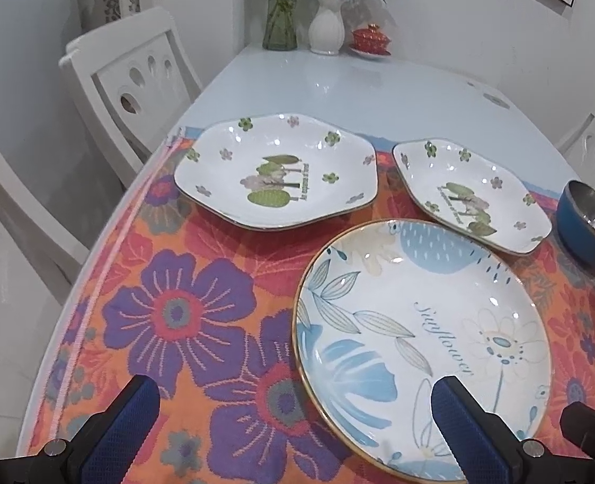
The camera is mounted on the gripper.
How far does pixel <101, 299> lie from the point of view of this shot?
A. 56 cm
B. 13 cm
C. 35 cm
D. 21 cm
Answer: D
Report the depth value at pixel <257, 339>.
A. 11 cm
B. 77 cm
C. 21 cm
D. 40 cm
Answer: C
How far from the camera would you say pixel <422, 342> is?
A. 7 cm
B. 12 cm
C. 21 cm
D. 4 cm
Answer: C
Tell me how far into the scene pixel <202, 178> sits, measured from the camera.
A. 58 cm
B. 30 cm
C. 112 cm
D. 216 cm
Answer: B
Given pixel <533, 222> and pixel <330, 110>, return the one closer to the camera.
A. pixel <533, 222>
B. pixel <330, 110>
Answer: A
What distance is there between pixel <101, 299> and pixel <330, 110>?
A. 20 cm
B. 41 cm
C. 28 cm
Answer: B
